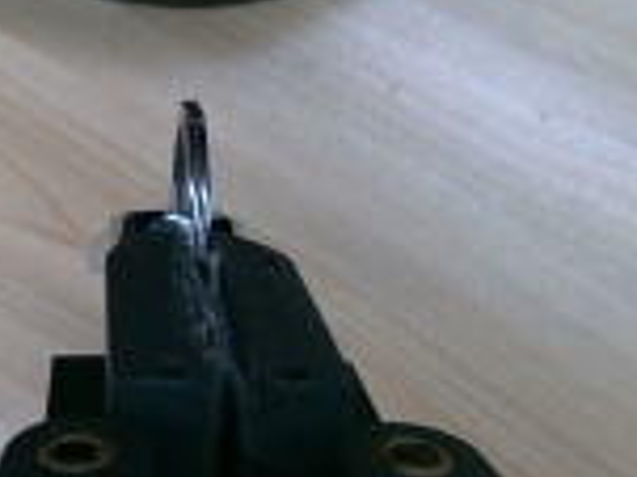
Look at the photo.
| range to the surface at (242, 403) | 8.1 cm |
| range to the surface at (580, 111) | 21.6 cm |
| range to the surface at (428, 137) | 20.9 cm |
